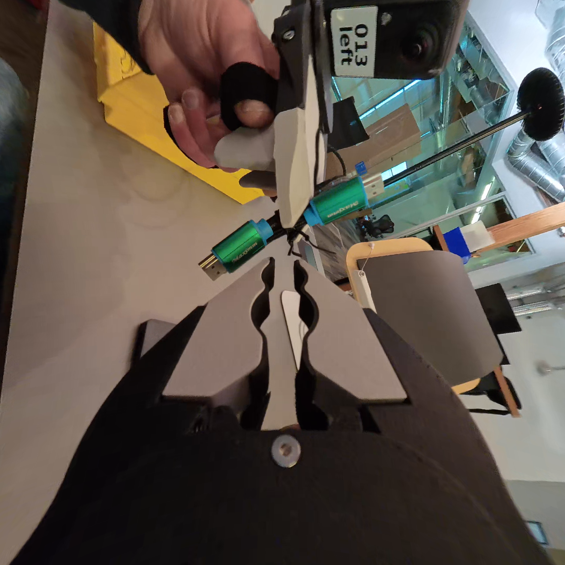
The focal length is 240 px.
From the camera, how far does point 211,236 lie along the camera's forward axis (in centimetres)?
40.9

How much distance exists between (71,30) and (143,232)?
0.276 metres

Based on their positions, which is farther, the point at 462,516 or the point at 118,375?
the point at 118,375

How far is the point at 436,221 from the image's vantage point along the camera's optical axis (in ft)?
12.471

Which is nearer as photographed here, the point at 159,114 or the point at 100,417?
the point at 100,417

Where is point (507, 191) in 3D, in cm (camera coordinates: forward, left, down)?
(336.5, -314.7, -126.8)

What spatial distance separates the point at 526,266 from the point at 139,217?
4.438 m

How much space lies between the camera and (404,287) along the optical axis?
0.514m

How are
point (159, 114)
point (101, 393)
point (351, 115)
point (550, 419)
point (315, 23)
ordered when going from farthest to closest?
point (550, 419) → point (351, 115) → point (159, 114) → point (101, 393) → point (315, 23)

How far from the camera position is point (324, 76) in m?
0.160

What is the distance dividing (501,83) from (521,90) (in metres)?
2.140

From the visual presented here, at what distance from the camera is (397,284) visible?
51.1 cm

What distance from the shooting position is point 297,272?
124 millimetres

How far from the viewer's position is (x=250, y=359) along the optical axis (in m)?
0.073

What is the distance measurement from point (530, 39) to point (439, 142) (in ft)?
4.676

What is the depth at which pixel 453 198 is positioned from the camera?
4316mm

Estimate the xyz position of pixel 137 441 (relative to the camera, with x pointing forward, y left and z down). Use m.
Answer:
(0.054, 0.032, 0.036)

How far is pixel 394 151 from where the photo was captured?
3.466 m

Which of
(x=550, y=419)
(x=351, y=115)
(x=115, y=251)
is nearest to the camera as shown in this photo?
(x=115, y=251)

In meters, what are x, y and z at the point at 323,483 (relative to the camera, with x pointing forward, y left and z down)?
(0.045, -0.008, 0.037)

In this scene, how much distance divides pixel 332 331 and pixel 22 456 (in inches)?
9.25

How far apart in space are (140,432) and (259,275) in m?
0.073

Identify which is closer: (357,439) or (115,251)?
(357,439)
